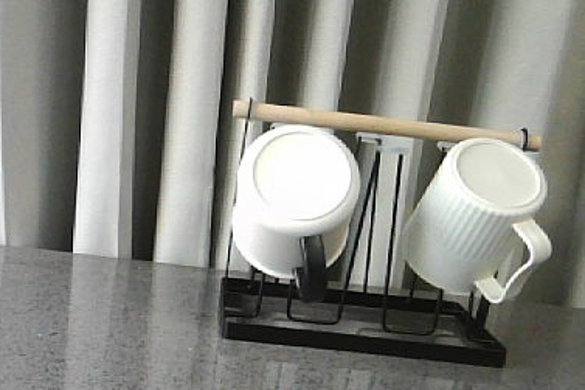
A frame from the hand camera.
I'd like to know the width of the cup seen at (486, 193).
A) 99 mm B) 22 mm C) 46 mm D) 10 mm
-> A
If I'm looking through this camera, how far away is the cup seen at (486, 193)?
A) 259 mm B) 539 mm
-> B
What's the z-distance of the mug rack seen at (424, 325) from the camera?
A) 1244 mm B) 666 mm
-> B
